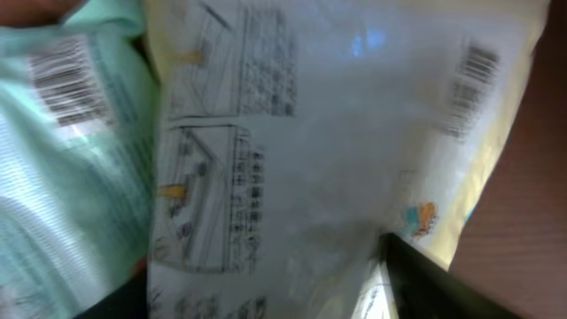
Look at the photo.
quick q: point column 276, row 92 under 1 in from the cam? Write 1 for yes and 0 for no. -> 0
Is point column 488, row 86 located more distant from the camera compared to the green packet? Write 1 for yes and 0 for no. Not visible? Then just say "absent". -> 1.
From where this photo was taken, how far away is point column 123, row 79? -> 3.4 in.
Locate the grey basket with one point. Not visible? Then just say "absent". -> absent
